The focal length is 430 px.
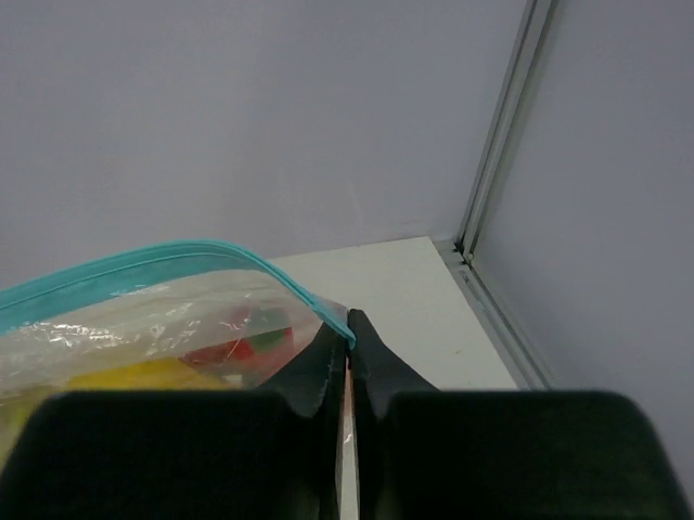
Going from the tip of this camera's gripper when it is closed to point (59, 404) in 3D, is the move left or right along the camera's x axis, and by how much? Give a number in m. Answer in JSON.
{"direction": "left", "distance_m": 0.022}

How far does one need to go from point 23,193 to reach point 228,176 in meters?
0.220

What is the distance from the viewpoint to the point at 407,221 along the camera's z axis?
65.2 cm

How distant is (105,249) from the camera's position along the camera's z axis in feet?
1.772

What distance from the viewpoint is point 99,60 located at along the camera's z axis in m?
0.394

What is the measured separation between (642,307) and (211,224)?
19.62 inches

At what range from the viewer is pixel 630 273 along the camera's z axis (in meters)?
0.416

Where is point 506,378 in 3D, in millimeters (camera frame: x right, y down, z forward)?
(187, 137, 507)

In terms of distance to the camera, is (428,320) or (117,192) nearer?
(117,192)

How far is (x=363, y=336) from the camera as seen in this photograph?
0.375 ft

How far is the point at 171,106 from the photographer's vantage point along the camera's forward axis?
0.441 m

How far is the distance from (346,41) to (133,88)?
8.68 inches

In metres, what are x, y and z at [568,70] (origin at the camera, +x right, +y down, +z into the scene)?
(0.232, -0.207, 0.448)

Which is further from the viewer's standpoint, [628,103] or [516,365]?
[516,365]

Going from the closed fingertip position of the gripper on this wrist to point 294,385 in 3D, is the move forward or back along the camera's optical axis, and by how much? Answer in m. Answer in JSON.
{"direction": "back", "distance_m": 0.068}

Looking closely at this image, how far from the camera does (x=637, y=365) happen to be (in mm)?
425

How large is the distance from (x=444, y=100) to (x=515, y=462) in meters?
0.548

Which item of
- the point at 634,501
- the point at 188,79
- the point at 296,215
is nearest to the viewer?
the point at 634,501

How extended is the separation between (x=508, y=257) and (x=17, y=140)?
604mm

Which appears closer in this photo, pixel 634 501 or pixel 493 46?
pixel 634 501

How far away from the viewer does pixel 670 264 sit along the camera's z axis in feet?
1.230

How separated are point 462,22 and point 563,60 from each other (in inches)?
4.58

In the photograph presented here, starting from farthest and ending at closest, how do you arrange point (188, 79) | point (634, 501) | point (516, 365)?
point (516, 365) → point (188, 79) → point (634, 501)

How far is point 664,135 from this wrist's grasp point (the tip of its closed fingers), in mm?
368

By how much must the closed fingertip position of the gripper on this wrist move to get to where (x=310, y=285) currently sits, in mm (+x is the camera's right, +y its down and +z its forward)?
(-55, 10, 447)

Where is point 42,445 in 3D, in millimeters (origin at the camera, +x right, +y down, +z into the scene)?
(-23, 13, 31)

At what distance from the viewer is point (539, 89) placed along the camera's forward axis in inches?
19.49
